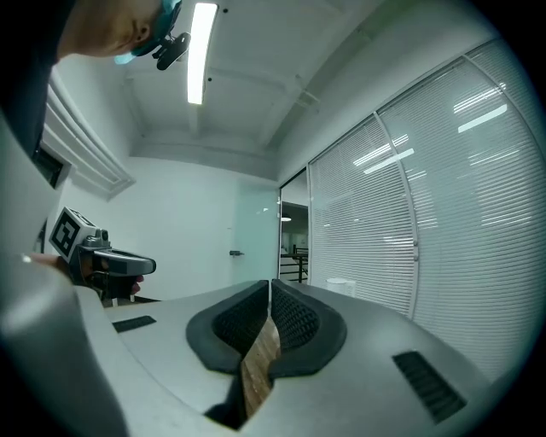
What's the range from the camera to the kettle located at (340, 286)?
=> 0.72 m
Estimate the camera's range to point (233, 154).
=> 2.53 m
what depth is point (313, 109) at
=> 1.78 m
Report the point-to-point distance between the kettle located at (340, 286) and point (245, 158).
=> 2.77 m
